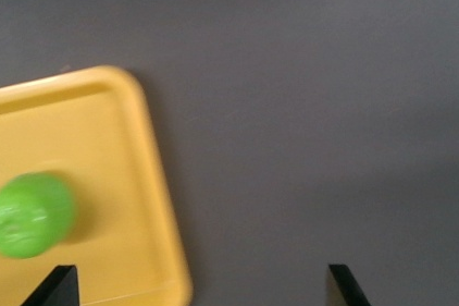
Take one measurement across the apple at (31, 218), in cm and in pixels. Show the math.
Physical size ≈ 6.9 cm
Edge pixels: (7, 183), (50, 246)
Size in the image = √((50 - 7)² + (246 - 183)²) = 76 px
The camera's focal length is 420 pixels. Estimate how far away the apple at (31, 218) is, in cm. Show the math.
Depth = focal length · physical size / size in the image = 420 · 6.9 / 76 = 38.1 cm
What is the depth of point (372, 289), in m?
0.455
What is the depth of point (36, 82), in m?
0.388
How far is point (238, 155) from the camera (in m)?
0.428
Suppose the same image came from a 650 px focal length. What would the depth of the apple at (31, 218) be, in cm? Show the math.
Depth = focal length · physical size / size in the image = 650 · 6.9 / 76 = 59.0 cm
